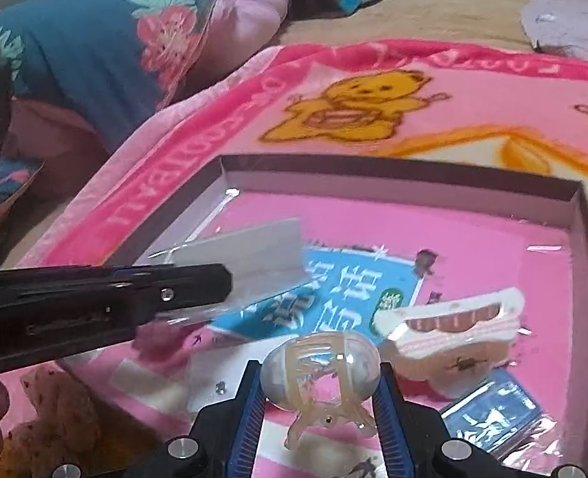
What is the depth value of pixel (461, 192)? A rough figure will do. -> Approximately 26 cm.
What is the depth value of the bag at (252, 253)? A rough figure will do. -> Approximately 20 cm.
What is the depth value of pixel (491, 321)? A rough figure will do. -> Approximately 16 cm.
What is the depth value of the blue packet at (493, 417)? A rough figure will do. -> Approximately 13 cm.
